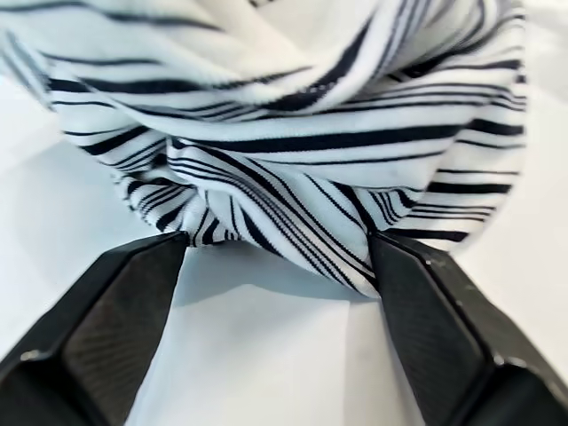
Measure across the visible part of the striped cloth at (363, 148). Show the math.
Real span ~ 15.0 cm
Endpoints: (81, 148), (523, 148)
Apparent span = 523 - 81 = 442 px
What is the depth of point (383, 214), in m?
0.088
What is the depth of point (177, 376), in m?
0.087
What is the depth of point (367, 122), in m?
0.065
